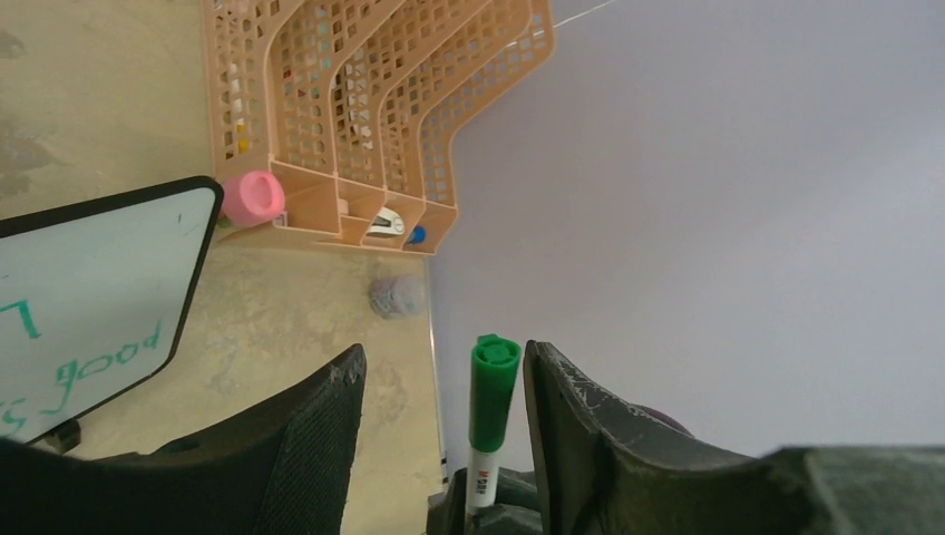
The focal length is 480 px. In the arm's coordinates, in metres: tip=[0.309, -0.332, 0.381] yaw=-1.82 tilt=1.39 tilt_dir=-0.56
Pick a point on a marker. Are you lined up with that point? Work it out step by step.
Marker: pixel (497, 351)
Where the gripper would land if lowered straight down: (42, 403)
Error right in the picture ≈ -0.020 m (measured parallel to the ground, though from here the point appears right of the landing spot)
Error up in the picture ≈ -0.006 m (measured parallel to the ground, though from here the point appears above the landing spot)
Picture right, in the arm's axes = (cos(yaw), sin(yaw)) = (cos(-1.82), sin(-1.82)) = (-0.247, -0.969)
Picture up, in the arm's axes = (-sin(yaw), cos(yaw)) = (0.969, -0.247)
Move = error right × picture right + error up × picture up = -0.020 × (-0.247, -0.969) + (-0.006) × (0.969, -0.247) = (-0.001, 0.021) m
Goal = tip + move = (0.309, -0.332) + (-0.001, 0.021) = (0.308, -0.311) m
Distance to move = √((-0.001)² + 0.021²) = 0.021 m
Lined up (within 0.02 m)? 0.021 ≥ 0.02, so no
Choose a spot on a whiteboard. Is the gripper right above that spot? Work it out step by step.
Whiteboard: pixel (103, 255)
Where the gripper would land if lowered straight down: (42, 403)
Error right in the picture ≈ -0.029 m (measured parallel to the ground, though from here the point appears right of the landing spot)
Error up in the picture ≈ 0.065 m
Picture right, in the arm's axes = (cos(yaw), sin(yaw)) = (cos(-1.82), sin(-1.82)) = (-0.247, -0.969)
Picture up, in the arm's axes = (-sin(yaw), cos(yaw)) = (0.969, -0.247)
Move = error right × picture right + error up × picture up = -0.029 × (-0.247, -0.969) + 0.065 × (0.969, -0.247) = (0.070, 0.012) m
Goal = tip + move = (0.309, -0.332) + (0.070, 0.012) = (0.379, -0.320) m
Distance to move = √(0.070² + 0.012²) = 0.071 m
Lined up (within 0.02 m)? 0.071 ≥ 0.02, so no
